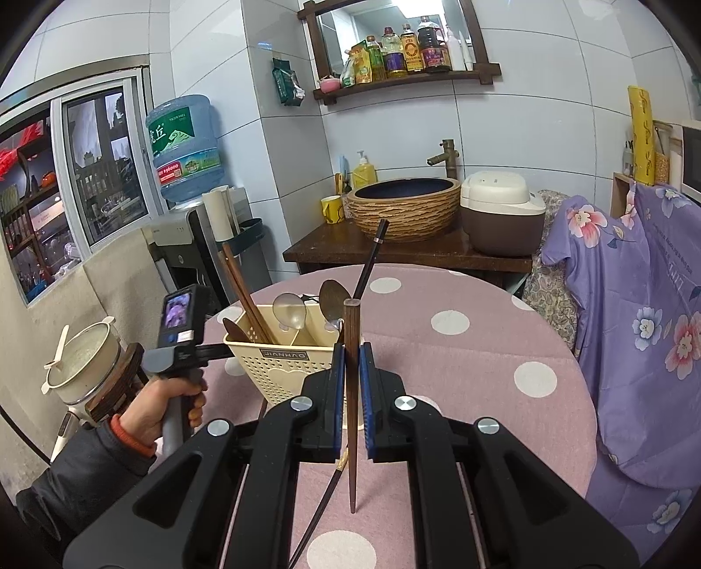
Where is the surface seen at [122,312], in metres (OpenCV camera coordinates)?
(-0.889, 0.114, 0.758)

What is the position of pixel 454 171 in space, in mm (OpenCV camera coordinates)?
(385, -415, 888)

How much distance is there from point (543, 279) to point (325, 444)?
28.70 inches

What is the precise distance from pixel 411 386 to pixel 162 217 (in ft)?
3.25

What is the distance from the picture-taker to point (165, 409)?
8.93 inches

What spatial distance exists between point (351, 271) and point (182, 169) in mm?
667

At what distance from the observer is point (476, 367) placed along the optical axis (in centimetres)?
35.3

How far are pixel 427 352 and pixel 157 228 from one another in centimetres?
99.2

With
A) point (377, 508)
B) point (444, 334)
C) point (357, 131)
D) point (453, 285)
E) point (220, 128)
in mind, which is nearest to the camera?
point (377, 508)

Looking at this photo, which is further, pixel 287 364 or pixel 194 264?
pixel 194 264

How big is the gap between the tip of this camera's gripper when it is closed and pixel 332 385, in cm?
4.1

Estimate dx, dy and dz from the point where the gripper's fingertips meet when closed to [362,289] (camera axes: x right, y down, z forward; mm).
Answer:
(10, -30, 137)

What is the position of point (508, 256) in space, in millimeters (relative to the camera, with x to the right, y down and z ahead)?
(400, -68, 603)

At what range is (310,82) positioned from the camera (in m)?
0.93

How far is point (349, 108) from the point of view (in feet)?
3.22

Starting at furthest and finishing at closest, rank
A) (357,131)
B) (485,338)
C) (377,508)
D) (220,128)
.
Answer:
1. (357,131)
2. (220,128)
3. (485,338)
4. (377,508)

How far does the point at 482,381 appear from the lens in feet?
1.08

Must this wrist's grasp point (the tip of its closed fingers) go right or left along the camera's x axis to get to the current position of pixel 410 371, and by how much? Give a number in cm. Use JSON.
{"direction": "right", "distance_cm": 8.7}

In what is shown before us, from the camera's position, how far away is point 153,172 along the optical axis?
2.788 feet

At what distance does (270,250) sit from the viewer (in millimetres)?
1033

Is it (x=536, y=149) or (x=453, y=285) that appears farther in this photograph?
(x=536, y=149)

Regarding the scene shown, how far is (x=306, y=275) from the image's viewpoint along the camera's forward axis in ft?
2.36

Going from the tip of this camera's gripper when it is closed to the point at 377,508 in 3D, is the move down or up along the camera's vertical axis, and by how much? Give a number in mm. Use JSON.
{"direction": "down", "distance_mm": 201}

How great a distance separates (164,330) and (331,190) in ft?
3.37

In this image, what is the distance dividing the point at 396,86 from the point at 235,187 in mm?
753

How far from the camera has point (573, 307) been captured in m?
0.52
